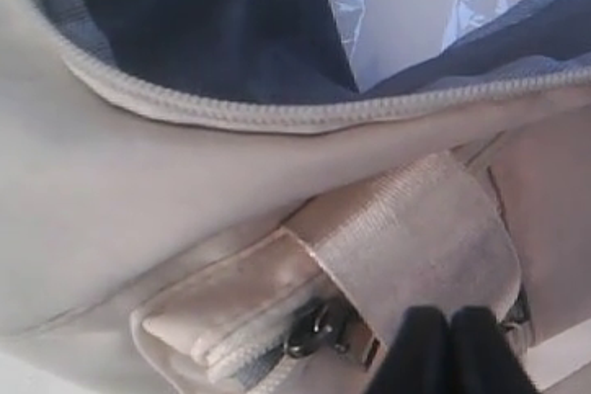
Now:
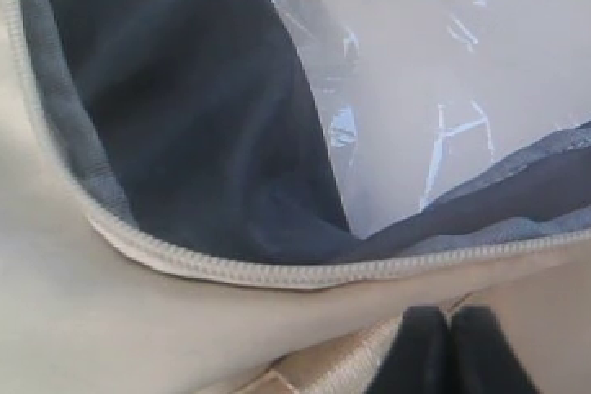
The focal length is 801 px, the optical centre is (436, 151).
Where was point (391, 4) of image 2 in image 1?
out of view
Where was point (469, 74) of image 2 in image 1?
out of view
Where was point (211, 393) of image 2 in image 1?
[218, 248]
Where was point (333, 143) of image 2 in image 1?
[339, 8]
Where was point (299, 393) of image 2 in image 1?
[311, 248]
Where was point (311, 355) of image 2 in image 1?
[320, 209]
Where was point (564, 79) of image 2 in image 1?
out of view
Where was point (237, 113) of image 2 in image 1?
out of view
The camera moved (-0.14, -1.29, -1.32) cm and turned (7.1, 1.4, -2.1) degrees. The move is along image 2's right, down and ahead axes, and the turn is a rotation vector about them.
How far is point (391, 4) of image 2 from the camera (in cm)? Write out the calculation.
Same point in image 1: out of view, so can't triangulate
Depth by eye ≈ 34.2 cm
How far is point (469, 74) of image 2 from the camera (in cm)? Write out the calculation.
Same point in image 1: out of view, so can't triangulate
Depth by eye ≈ 33.2 cm
